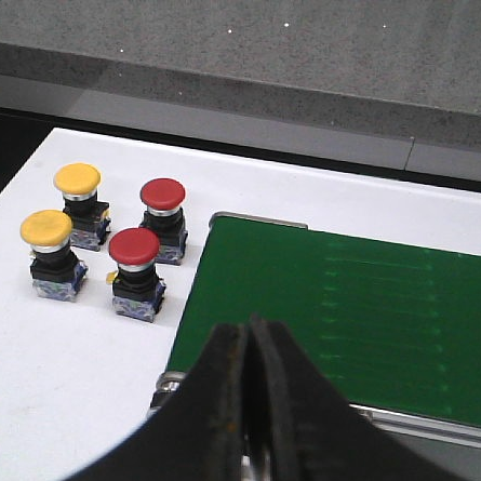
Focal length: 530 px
Width-wise, the red button at pixel (163, 194) comes in at 4 cm.
To fit around the yellow button at pixel (45, 227), the fingers should spread 4 cm.
